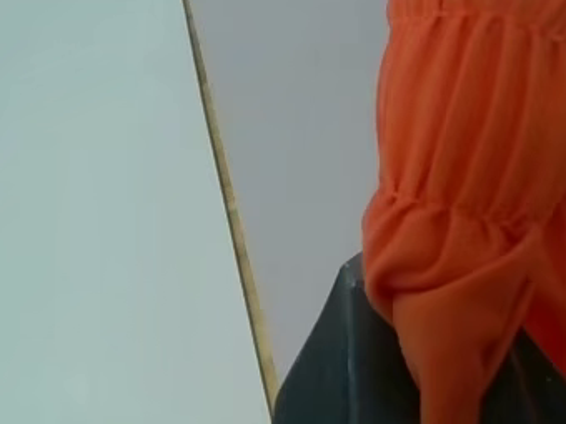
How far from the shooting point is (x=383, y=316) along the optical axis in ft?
0.225

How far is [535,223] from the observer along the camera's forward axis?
64mm

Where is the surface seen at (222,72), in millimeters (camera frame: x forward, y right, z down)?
(369, -32, -77)

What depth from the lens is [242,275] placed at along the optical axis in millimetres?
325

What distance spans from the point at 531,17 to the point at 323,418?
0.044 meters

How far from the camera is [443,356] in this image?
6.2 centimetres

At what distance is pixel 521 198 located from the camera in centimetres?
6.3

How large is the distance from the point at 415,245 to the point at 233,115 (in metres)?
0.303

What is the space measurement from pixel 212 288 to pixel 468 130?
276 millimetres

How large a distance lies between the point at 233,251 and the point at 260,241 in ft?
0.048

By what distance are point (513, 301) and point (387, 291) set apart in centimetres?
1.3

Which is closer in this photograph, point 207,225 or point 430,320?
point 430,320

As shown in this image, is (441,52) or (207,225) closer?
(441,52)

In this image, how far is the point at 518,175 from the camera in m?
0.063

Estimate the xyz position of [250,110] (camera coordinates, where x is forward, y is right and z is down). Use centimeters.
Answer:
(35.5, -1.6, -5.4)

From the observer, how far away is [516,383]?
0.064 meters

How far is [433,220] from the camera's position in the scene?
0.212ft

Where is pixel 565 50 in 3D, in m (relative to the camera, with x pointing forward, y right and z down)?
(0.064, 0.028, -0.016)

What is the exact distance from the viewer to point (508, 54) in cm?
6.4
